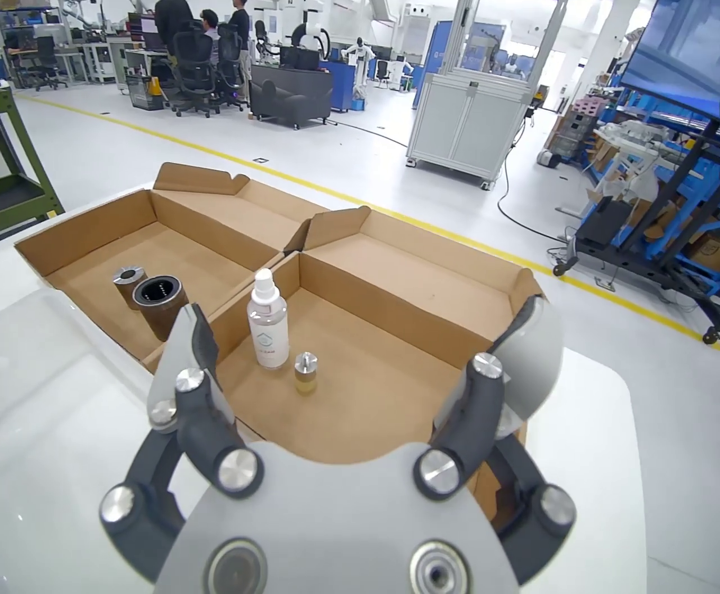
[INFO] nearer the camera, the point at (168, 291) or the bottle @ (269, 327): the bottle @ (269, 327)
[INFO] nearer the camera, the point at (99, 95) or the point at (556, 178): the point at (556, 178)
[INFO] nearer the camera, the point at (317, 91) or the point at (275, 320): the point at (275, 320)
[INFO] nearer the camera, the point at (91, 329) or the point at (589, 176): the point at (91, 329)
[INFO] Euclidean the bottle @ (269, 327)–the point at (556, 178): 3.98 meters
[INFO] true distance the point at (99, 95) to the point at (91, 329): 5.99 meters
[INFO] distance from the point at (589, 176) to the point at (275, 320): 4.58 meters
